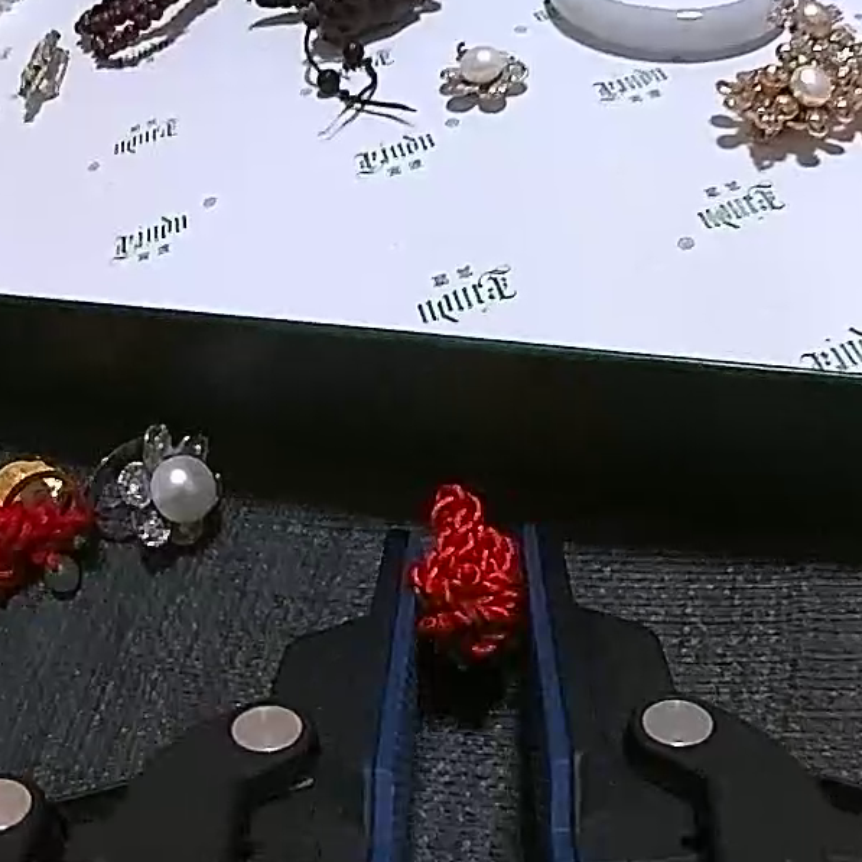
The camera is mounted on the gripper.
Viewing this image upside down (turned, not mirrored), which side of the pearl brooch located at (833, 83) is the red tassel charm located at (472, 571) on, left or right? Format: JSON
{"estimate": "right"}
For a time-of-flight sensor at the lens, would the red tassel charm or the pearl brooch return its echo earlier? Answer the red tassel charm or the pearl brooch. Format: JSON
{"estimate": "the red tassel charm"}
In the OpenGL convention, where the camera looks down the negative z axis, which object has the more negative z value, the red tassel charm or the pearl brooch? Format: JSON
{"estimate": "the pearl brooch"}
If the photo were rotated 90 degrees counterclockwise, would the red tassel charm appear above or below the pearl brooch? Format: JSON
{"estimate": "below"}
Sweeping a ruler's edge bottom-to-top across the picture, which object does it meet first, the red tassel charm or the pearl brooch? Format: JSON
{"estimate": "the red tassel charm"}
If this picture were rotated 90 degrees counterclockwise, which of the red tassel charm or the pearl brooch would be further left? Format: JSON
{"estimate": "the pearl brooch"}
